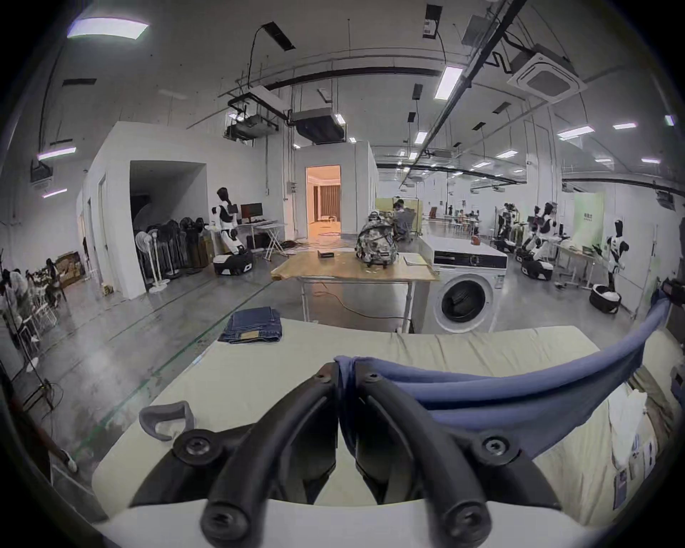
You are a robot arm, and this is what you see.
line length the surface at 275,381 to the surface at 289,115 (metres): 6.16
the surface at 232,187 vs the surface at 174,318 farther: surface at 232,187
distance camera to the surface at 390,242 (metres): 1.26
